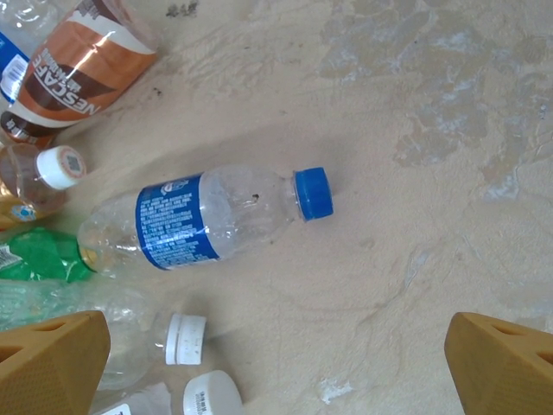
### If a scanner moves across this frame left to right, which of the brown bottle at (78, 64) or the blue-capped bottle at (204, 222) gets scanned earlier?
the brown bottle

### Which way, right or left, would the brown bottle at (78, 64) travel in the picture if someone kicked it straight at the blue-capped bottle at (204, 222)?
right

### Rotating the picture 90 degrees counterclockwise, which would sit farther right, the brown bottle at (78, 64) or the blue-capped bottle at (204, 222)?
the blue-capped bottle

